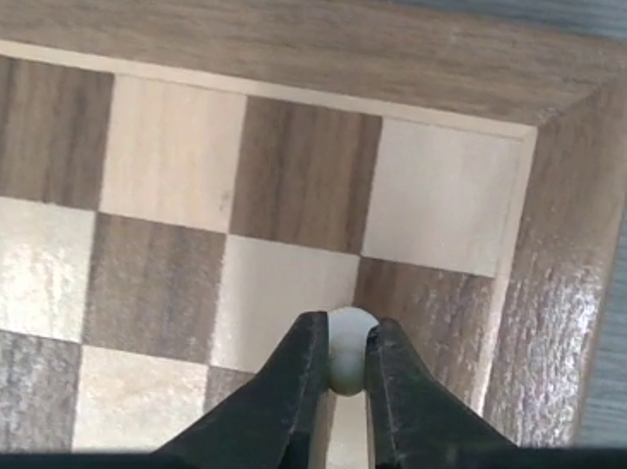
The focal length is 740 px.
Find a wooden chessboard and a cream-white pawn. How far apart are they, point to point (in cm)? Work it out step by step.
Wooden chessboard: at (33, 182), depth ≈ 16.5 cm
Cream-white pawn: at (350, 322), depth ≈ 14.3 cm
Offset across the image ≈ 7.7 cm
Depth offset = 16.5 − 14.3 = 2.2 cm
Straight-line distance = √(offset across the image² + depth offset²) = √(7.7² + 2.2²) = 8.0 cm
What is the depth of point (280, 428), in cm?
8.6
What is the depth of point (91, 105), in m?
0.16
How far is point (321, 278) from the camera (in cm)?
16.5
